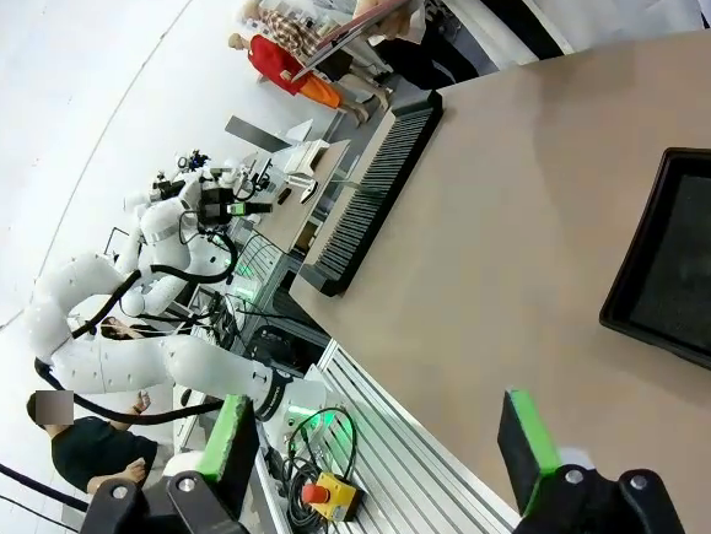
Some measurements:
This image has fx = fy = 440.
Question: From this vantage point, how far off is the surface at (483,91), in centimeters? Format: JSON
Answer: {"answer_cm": 77.6}

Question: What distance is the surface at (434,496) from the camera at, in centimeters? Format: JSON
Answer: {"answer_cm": 62.6}

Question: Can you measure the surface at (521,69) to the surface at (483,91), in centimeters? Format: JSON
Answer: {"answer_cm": 9.7}

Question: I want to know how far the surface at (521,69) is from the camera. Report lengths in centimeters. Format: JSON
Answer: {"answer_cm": 69.5}

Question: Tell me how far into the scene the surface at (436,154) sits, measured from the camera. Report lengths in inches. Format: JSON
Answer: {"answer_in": 32.3}

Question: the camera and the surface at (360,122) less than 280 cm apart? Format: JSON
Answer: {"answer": false}

